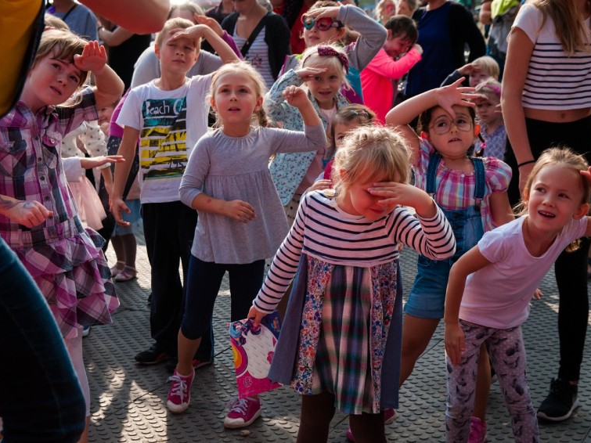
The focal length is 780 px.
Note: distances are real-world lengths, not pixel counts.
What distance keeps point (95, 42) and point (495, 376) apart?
2.40 meters

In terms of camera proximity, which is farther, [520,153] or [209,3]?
[209,3]

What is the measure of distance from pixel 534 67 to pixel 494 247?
3.22 feet

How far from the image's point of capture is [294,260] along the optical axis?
9.01 ft

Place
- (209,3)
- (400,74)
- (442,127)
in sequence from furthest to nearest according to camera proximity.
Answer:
(209,3)
(400,74)
(442,127)

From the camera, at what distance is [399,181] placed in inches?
103

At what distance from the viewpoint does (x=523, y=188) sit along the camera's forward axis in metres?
3.26

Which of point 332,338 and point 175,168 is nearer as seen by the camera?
point 332,338

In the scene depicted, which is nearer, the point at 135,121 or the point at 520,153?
the point at 520,153

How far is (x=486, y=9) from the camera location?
1004 cm

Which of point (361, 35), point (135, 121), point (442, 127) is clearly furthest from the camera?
point (361, 35)

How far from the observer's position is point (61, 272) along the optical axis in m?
2.85

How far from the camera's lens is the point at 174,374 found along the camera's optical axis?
3756 millimetres

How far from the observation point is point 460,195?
10.4 ft

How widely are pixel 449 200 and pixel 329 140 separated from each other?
919 millimetres

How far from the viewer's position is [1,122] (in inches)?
107

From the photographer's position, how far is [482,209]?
3.23 m

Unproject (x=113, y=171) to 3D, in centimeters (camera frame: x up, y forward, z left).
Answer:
(37, 566, 133)

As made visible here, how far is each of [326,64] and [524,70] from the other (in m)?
1.12

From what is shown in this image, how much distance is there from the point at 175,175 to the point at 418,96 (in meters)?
1.34

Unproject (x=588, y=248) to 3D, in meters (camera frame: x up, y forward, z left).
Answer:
(-0.12, 3.38, -1.26)

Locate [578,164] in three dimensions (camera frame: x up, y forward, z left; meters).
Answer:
(0.20, 2.79, -1.01)

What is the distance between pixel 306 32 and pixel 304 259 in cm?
285
